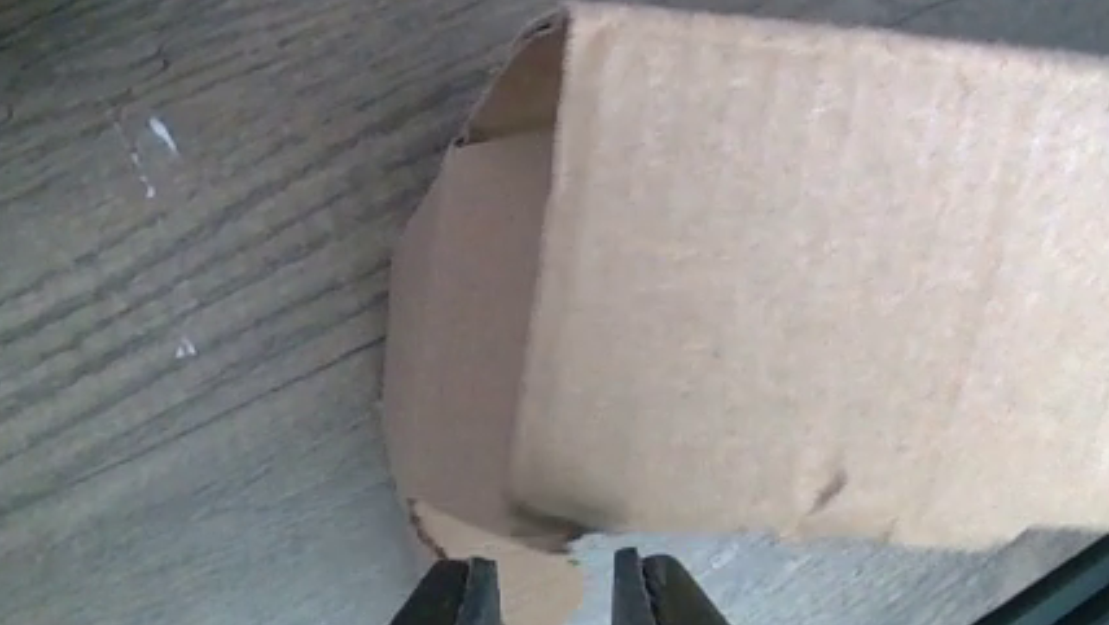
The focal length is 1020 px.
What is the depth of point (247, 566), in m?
0.295
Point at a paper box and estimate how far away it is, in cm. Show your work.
Pixel: (734, 273)
Opposite edges: (855, 533), (900, 35)
Size in pixels = √((900 - 855)² + (533 - 35)²) = 500 px
Physical size ≈ 4.6 cm
Depth = focal length · physical size / size in pixels = 1020 · 4.6 / 500 = 9.4 cm
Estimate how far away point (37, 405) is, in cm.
28.5
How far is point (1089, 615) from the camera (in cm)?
35.5
